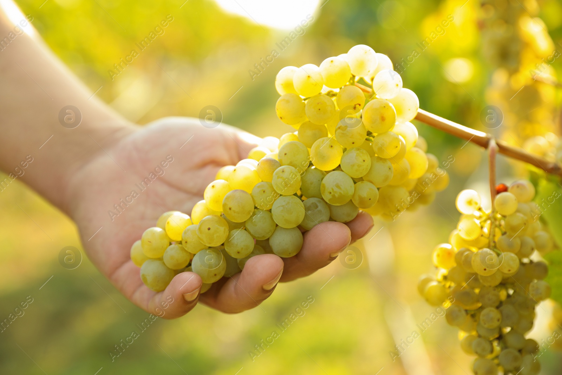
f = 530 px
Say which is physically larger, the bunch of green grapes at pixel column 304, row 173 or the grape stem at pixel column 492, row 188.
The bunch of green grapes.
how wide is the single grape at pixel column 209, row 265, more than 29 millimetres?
No.
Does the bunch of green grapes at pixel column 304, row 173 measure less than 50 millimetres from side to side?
No.
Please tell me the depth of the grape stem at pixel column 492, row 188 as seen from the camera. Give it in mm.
Around 263 millimetres.
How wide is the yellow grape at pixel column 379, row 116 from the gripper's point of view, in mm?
Around 16 millimetres.
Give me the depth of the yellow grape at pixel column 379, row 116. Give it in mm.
Around 243 millimetres.
